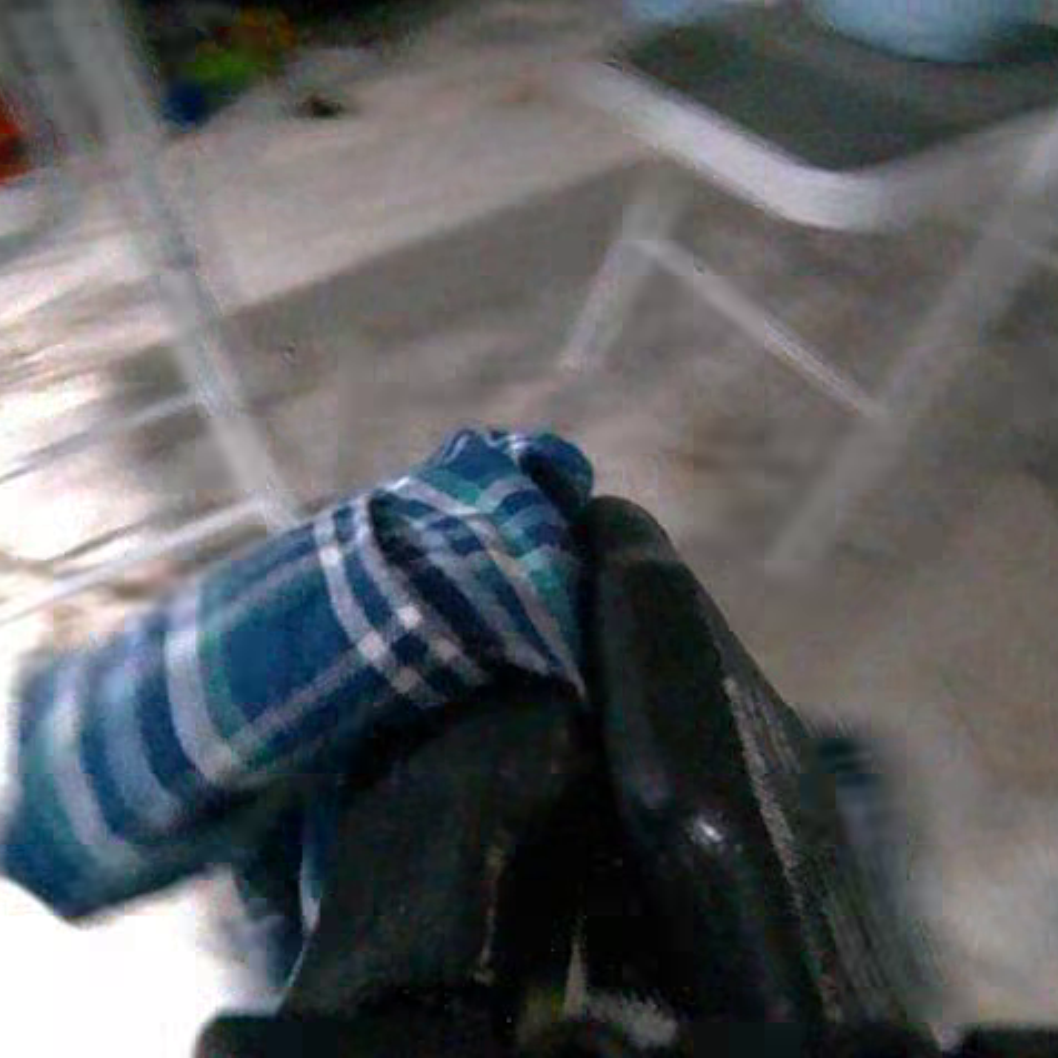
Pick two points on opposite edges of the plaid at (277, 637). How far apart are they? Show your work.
Physical size ≈ 1.8 cm
Endpoints: (239, 559), (343, 770)
Size in the image = √((343 − 239)² + (770 − 559)²) = 235 px
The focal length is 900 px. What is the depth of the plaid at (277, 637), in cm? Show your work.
Distance = focal length × physical size / size in the image = 900 × 1.8 / 235 = 6.9 cm
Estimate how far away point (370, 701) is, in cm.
6.4
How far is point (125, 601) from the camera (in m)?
1.000
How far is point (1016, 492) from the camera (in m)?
0.953
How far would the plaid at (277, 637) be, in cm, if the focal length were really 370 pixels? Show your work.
Distance = focal length × physical size / size in the image = 370 × 1.8 / 235 = 2.8 cm
